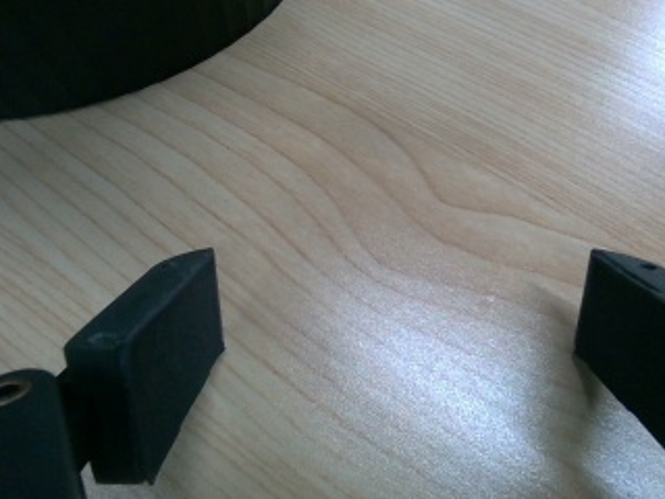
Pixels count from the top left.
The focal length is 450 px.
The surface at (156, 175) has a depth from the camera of 0.129 meters.
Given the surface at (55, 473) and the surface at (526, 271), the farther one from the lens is the surface at (526, 271).
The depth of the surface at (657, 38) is 0.144 meters.
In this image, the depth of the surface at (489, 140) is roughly 0.128 meters.
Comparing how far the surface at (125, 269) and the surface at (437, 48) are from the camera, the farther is the surface at (437, 48).
